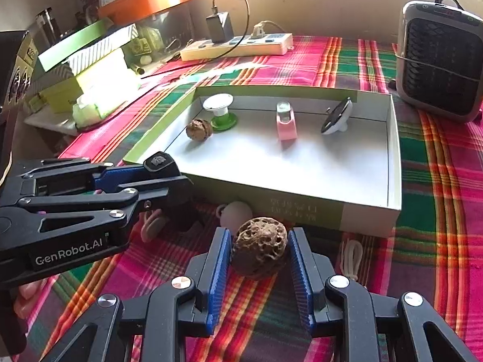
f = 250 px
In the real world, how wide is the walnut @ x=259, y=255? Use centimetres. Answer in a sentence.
The width of the walnut @ x=259, y=255 is 2.4 cm.

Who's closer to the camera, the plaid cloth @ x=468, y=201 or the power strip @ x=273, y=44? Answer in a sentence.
Of the two, the plaid cloth @ x=468, y=201 and the power strip @ x=273, y=44, the one nearest the camera is the plaid cloth.

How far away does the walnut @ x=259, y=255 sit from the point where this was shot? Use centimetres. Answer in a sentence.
Looking through the camera, the walnut @ x=259, y=255 is about 10.4 cm away.

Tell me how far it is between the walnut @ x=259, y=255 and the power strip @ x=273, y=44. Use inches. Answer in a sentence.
The power strip @ x=273, y=44 lies at a distance from the walnut @ x=259, y=255 of about 17.0 in.

